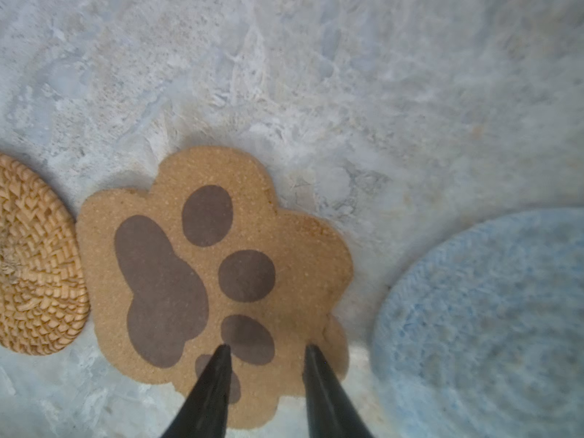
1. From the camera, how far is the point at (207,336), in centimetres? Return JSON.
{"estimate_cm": 10.2}
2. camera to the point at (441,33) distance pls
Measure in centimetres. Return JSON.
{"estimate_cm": 7.6}
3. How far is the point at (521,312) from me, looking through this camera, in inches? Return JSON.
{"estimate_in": 3.3}
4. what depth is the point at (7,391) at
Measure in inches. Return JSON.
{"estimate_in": 5.7}
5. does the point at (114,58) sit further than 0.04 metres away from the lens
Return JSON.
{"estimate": true}
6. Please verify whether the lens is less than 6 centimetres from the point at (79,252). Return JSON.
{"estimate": false}
